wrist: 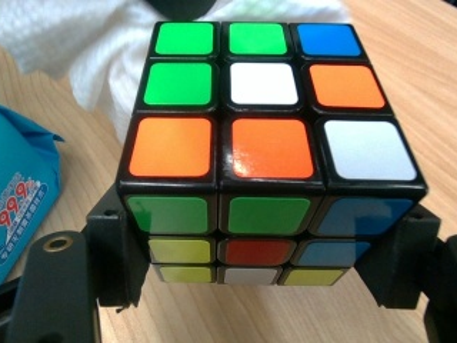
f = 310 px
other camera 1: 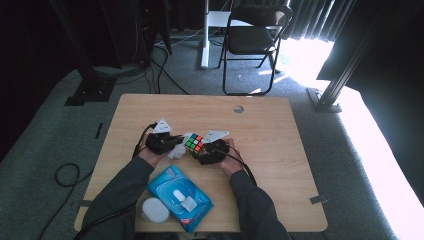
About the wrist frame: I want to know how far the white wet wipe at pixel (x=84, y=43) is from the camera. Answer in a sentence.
In camera coordinates, the white wet wipe at pixel (x=84, y=43) has a depth of 11.2cm.
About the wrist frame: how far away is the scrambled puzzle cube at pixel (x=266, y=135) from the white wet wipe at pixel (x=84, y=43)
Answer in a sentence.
The scrambled puzzle cube at pixel (x=266, y=135) lies at a distance from the white wet wipe at pixel (x=84, y=43) of about 9.1cm.
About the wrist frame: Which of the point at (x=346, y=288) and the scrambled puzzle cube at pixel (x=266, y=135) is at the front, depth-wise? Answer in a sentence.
When the point at (x=346, y=288) and the scrambled puzzle cube at pixel (x=266, y=135) are compared by distance to the camera, the closer is the scrambled puzzle cube at pixel (x=266, y=135).
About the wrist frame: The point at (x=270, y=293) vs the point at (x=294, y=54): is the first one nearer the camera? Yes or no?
no
